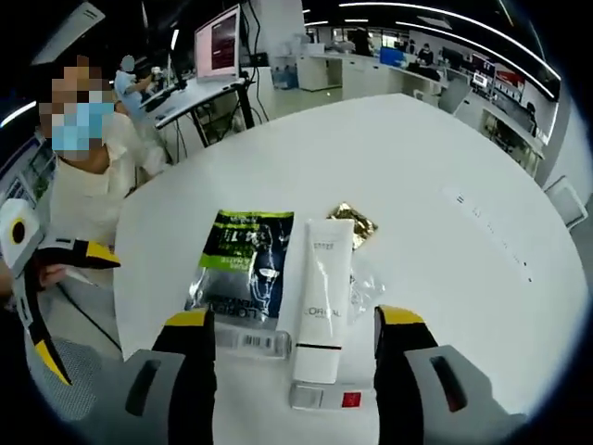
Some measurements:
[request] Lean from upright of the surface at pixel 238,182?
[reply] 90 deg.
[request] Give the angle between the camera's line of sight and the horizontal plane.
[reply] 51 deg.
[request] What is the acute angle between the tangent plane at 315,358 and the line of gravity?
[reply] 84 deg.
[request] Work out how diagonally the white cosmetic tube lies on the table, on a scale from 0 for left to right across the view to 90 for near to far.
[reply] 85 deg.
